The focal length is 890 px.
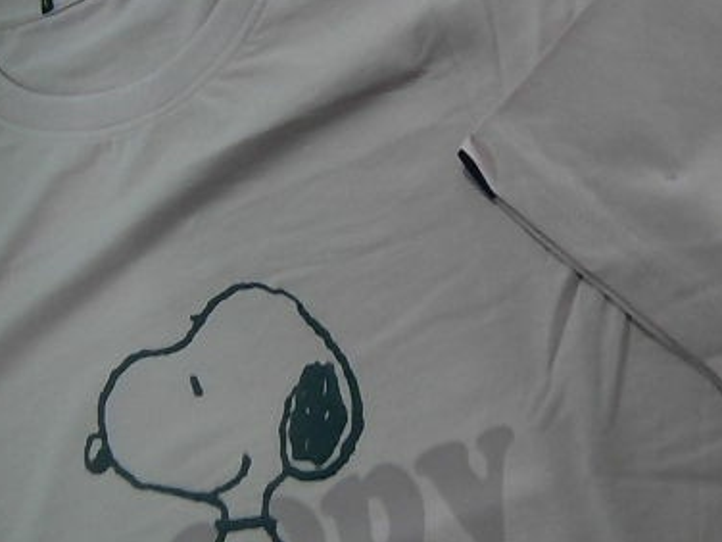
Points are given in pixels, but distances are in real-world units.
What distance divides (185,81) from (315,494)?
0.171 meters

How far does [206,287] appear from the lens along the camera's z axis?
13.73 inches

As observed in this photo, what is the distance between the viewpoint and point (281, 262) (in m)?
0.335

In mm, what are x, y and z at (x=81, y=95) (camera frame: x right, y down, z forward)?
(-120, -76, 386)

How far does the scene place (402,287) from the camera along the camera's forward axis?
0.313 meters

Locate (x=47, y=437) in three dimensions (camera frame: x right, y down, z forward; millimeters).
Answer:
(-127, 67, 374)

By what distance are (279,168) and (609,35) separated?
0.131m

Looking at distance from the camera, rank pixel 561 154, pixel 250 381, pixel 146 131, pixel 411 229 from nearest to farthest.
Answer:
pixel 561 154, pixel 411 229, pixel 250 381, pixel 146 131

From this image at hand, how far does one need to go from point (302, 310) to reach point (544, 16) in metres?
0.136

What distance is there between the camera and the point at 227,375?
34.0 centimetres

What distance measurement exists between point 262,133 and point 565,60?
12.0cm

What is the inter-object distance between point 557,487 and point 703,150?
0.115 meters

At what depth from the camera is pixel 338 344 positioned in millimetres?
322

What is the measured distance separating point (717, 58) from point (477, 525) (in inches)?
6.64

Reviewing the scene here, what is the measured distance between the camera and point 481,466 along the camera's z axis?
29.5cm

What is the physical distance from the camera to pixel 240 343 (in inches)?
13.37

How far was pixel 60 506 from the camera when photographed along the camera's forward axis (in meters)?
0.368

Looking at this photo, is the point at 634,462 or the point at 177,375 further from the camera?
the point at 177,375

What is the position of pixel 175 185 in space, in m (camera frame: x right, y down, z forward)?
(-0.074, -0.034, 0.358)

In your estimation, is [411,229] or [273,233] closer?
[411,229]

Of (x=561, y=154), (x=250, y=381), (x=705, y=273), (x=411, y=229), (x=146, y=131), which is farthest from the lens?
(x=146, y=131)

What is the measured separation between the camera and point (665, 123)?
10.93 inches

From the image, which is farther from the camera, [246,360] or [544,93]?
[246,360]
